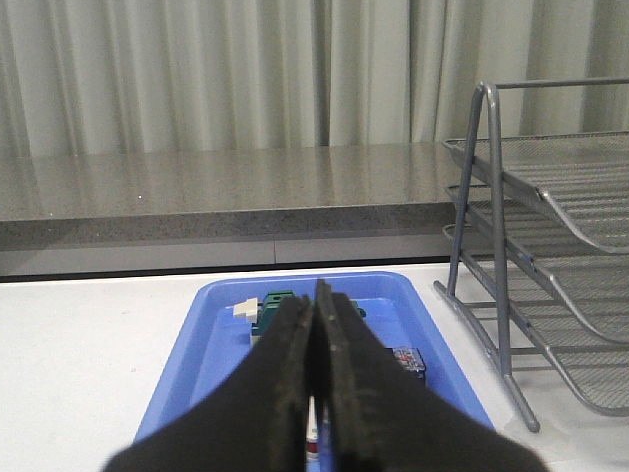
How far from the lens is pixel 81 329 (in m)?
0.590

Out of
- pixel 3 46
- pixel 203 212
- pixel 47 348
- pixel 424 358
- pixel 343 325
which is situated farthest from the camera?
pixel 3 46

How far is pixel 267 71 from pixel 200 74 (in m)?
0.160

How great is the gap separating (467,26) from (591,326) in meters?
1.075

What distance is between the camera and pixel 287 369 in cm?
8.2

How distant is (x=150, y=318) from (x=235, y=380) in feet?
1.862

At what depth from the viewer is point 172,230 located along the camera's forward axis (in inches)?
28.06

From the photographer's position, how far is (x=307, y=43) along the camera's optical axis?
3.847 feet

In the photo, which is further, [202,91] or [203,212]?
[202,91]

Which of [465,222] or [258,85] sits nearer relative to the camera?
[465,222]

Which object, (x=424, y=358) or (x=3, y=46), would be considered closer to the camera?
(x=424, y=358)

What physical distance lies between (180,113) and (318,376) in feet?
4.022

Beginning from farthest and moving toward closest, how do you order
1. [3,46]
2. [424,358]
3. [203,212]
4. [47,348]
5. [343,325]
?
[3,46] > [203,212] > [47,348] > [424,358] > [343,325]

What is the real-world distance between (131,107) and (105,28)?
0.190 meters

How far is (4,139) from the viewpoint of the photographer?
122.0 centimetres

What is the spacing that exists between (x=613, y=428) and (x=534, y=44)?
106.5cm

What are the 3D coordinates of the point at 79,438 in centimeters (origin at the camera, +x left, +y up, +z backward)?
(19.5, -16.8, -41.8)

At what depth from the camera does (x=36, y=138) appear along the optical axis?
1199mm

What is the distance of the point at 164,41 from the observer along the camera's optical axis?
1183 mm

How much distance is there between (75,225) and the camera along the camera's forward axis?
0.703 metres

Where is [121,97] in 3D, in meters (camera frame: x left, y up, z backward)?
(0.483, 0.347, -1.218)

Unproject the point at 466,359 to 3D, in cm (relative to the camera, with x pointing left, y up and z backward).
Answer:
(-15.4, -12.5, -50.6)

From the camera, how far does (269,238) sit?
72.5 centimetres
